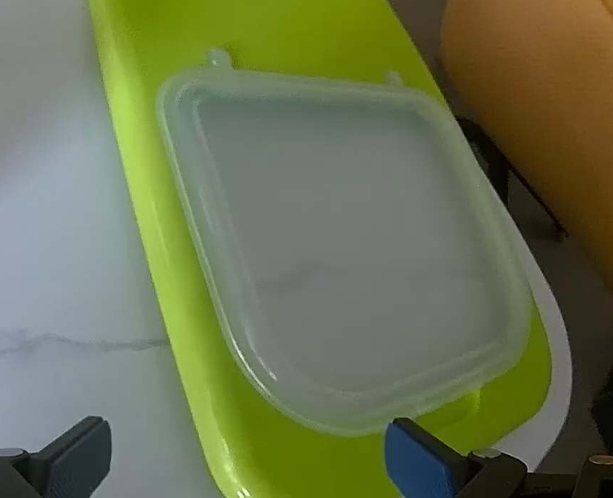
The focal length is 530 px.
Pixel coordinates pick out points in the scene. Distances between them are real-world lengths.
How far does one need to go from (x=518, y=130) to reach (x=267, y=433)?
587 millimetres

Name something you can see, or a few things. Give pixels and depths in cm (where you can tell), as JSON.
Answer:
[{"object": "lime green tray", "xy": [174, 60], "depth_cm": 24.6}, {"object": "yellow padded chair", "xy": [603, 110], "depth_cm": 50.6}, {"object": "clear plastic lid", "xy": [345, 253]}]

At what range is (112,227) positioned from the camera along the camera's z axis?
0.226m

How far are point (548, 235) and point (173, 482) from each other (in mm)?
1133

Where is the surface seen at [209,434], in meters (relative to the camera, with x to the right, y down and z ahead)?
(-0.035, 0.067, 0.184)

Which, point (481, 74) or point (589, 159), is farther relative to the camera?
point (481, 74)

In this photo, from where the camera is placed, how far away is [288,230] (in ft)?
0.830

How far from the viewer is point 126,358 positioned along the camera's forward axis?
0.206m

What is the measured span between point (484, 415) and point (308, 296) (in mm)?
111

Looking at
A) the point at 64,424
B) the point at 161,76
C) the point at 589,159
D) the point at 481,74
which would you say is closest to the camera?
the point at 64,424

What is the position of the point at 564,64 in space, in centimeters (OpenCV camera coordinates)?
(29.3, -21.0, 52.7)

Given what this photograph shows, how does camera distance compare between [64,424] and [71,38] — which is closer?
[64,424]

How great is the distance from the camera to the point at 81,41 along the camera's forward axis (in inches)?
10.25

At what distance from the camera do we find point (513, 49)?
592 millimetres

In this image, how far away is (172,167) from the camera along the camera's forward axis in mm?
218

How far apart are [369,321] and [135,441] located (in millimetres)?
122

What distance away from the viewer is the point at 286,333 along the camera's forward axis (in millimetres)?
229

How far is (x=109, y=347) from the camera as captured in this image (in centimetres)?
20.4
